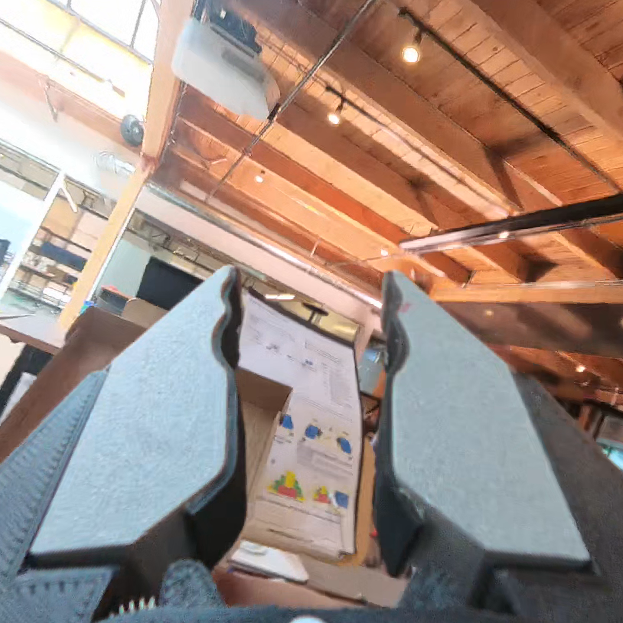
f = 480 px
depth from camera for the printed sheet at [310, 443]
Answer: I'd estimate 2.7 feet.
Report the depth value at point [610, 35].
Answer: 9.0 feet.
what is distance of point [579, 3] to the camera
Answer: About 8.7 feet from the camera.
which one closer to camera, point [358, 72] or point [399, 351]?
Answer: Point [399, 351] sits closer.
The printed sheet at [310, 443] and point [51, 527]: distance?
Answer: Just about 2.6 feet.
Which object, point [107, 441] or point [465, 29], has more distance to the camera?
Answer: The farther one is point [465, 29].
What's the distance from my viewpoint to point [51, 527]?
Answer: I'd say 0.2 feet.
